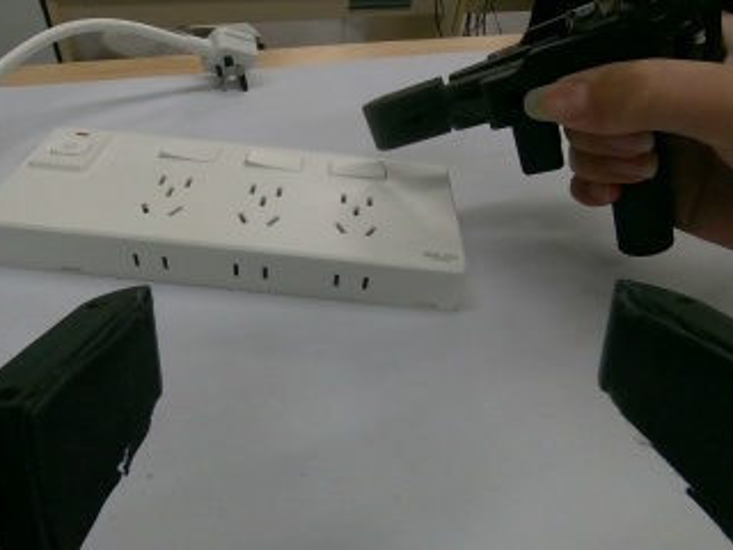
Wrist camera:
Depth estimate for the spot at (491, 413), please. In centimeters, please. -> About 19.2 centimeters
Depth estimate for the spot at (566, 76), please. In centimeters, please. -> About 19.2 centimeters
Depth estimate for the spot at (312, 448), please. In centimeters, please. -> About 17.2 centimeters
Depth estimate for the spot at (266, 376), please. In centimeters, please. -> About 19.1 centimeters
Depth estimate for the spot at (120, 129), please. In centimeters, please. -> About 30.9 centimeters
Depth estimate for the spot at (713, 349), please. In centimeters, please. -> About 7.7 centimeters
